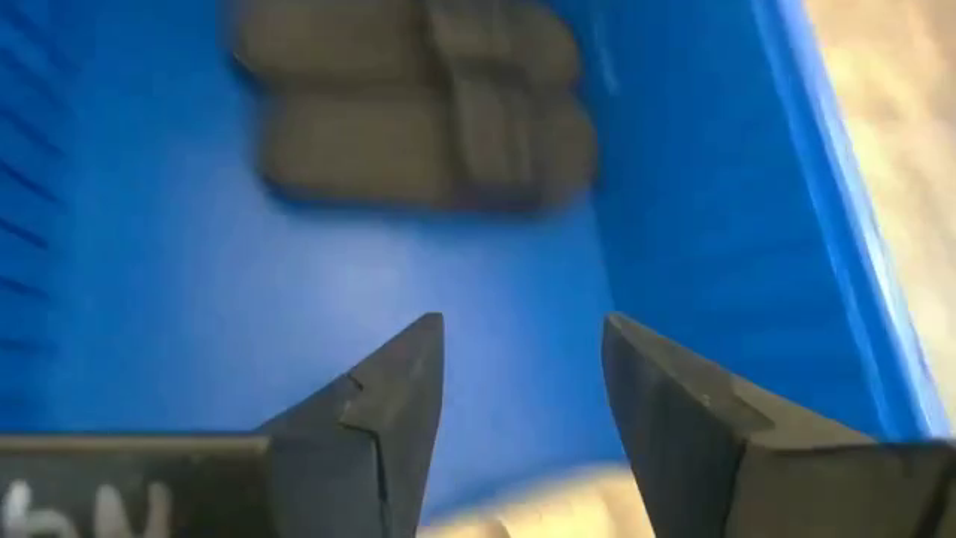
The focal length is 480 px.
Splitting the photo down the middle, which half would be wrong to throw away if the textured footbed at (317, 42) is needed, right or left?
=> left
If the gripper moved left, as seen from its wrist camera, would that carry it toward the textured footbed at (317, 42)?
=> yes
